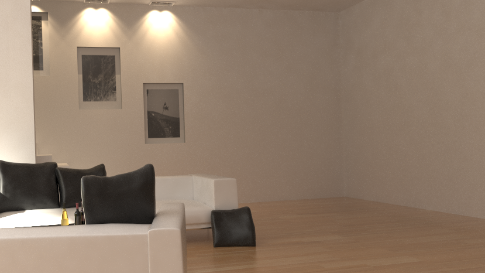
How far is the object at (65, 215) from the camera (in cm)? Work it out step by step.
Edges: (64, 202), (66, 225)
Real size ≈ 20.8 cm
Size in the image = √((66 − 64)² + (225 − 202)²) = 23 px
Focal length ≈ 520 px
Depth = focal length × real size / size in the image = 520 × 20.8 / 23 = 470.3 cm
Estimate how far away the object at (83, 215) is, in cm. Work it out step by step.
Edges: (82, 204), (85, 224)
Real size ≈ 18.2 cm
Size in the image = √((85 − 82)² + (224 − 204)²) = 20 px
Depth = focal length × real size / size in the image = 520 × 18.2 / 20 = 473.2 cm
